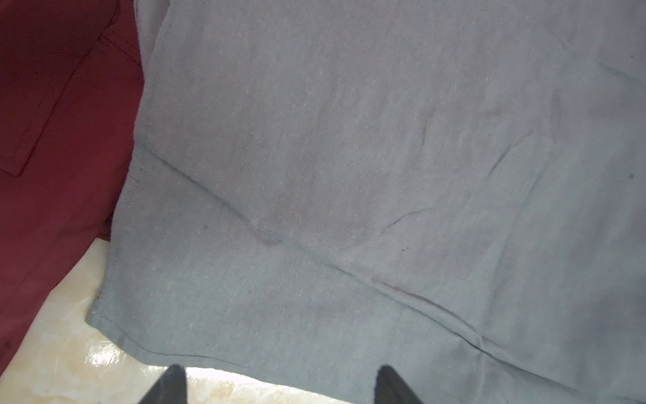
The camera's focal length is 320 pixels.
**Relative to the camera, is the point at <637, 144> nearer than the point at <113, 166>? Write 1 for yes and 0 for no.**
0

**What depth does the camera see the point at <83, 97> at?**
16 centimeters.

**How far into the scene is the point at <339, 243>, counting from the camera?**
24 centimeters.

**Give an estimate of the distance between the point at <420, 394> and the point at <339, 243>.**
13 centimeters.

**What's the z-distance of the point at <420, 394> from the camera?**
26 centimeters.

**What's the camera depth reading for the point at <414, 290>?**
26 centimeters.

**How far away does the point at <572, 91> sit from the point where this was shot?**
32 centimeters.

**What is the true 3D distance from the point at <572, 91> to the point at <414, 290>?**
23 centimeters.

